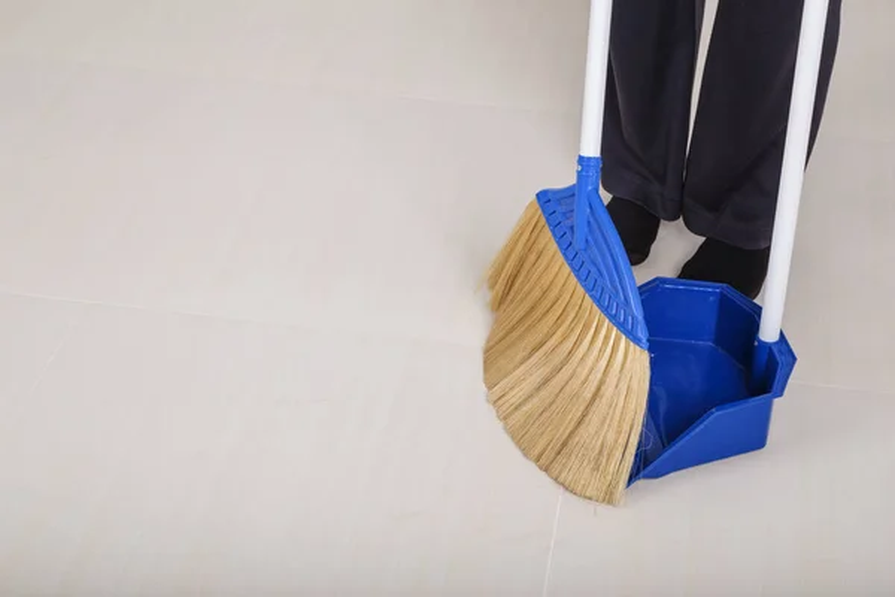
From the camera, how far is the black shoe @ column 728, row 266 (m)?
2.53 m or so.

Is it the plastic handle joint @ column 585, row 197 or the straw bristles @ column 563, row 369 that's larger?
The straw bristles, at its longest.

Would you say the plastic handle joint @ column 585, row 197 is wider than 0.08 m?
no

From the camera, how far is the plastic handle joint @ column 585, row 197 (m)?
About 2.26 m from the camera.

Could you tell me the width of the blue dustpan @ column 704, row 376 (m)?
Somewhere near 0.23 m.

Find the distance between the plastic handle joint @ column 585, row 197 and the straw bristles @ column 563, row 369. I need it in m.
0.22 m

